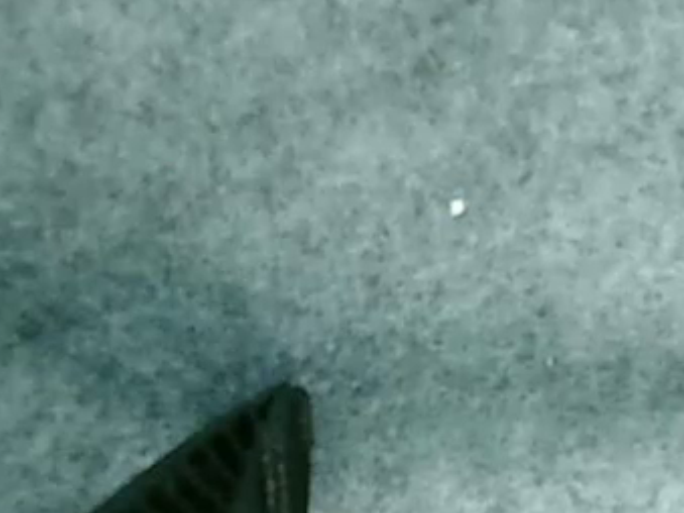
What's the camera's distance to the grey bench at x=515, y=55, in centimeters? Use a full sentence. From the lens, the grey bench at x=515, y=55 is about 11.2cm away.
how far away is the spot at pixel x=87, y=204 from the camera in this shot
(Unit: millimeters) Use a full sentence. The spot at pixel x=87, y=204 lies at roughly 111mm from the camera.
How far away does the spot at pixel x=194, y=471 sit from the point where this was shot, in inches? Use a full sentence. The estimated depth of the spot at pixel x=194, y=471 from the camera is 3.9in.
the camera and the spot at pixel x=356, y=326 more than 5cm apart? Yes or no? yes
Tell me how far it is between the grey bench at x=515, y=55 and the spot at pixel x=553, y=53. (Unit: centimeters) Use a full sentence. The estimated distance from the spot at pixel x=553, y=53 to the grey bench at x=515, y=55 is 0.5cm.
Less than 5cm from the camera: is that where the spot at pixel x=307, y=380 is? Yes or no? no
